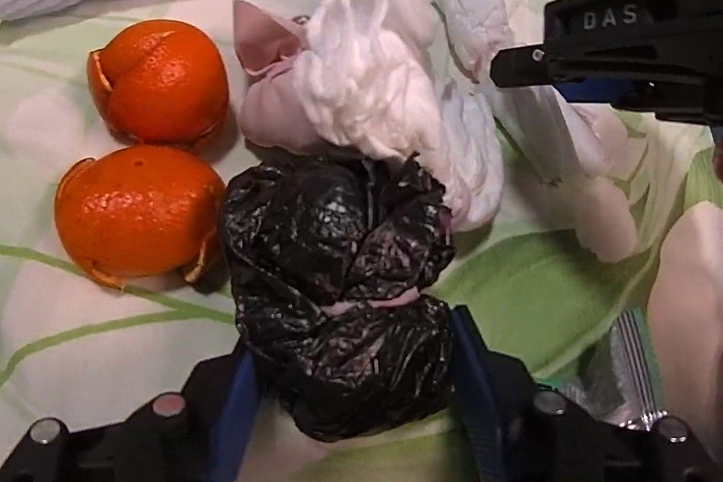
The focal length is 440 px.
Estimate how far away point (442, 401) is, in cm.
11.4
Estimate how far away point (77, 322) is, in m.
0.119
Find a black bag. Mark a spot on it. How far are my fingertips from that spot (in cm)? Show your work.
Where the fingertips would meet: pixel (357, 327), depth: about 13.1 cm
Black bag: pixel (320, 238), depth: about 10.4 cm
Ahead = object depth - fingertip depth = 10.4 - 13.1 = -2.7 cm
Right of the fingertips: about -0.9 cm
Down from the fingertips: about -2.9 cm
Distance = sqrt(ahead^2 + right^2 + down^2) = sqrt((-2.7)^2 + (-0.9)^2 + (-2.9)^2) = 4.1 cm
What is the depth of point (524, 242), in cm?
17.3
